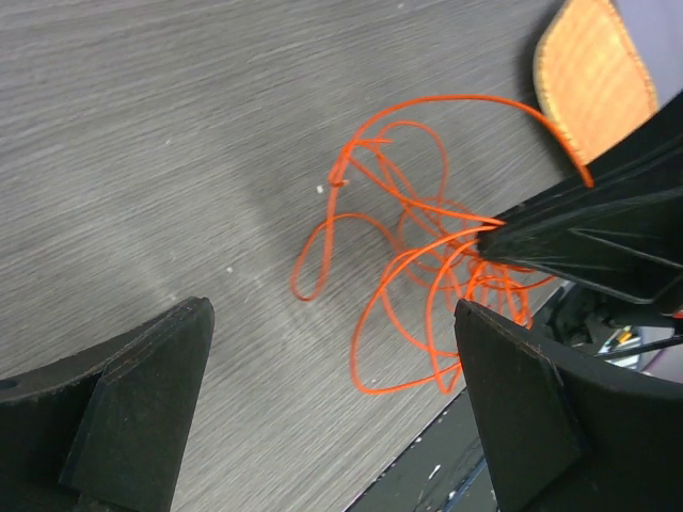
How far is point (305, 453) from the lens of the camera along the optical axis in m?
0.26

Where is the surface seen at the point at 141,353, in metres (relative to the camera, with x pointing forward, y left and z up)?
(0.096, 0.046, -0.022)

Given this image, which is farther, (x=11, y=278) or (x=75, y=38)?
(x=75, y=38)

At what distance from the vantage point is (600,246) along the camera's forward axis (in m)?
0.18

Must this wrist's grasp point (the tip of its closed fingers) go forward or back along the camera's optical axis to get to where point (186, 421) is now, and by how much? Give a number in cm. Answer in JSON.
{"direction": "back", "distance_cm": 2.5}

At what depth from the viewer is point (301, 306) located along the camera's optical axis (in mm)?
263

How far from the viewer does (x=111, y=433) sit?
0.08 meters

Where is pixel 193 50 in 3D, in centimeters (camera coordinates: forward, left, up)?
(24.0, 8.6, 12.0)

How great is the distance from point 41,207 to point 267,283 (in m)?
0.12

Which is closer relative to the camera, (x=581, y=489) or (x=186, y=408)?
(x=581, y=489)

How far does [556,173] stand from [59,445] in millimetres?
456

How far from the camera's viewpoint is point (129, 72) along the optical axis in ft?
0.73

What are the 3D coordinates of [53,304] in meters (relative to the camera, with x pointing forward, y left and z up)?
(0.196, 0.137, -0.022)

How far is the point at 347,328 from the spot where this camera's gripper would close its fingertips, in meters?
0.13

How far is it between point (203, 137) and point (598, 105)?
17.41 inches

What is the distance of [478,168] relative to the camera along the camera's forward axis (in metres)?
0.36

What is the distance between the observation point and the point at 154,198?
223 millimetres

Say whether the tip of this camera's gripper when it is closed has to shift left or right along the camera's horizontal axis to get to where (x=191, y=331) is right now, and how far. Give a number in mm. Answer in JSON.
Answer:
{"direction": "left", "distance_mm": 43}

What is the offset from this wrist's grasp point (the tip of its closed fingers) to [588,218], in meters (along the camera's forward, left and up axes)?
(0.017, -0.102, 0.034)

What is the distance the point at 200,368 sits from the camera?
0.14 meters

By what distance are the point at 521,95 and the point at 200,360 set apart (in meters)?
0.39

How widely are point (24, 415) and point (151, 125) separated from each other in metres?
0.20

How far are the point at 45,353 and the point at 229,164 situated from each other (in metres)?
0.13

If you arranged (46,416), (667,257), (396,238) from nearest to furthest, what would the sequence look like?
(46,416) → (667,257) → (396,238)

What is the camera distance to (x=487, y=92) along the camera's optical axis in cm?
37.5

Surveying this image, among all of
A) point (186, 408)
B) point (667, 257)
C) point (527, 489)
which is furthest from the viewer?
point (667, 257)

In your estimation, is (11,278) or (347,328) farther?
(347,328)
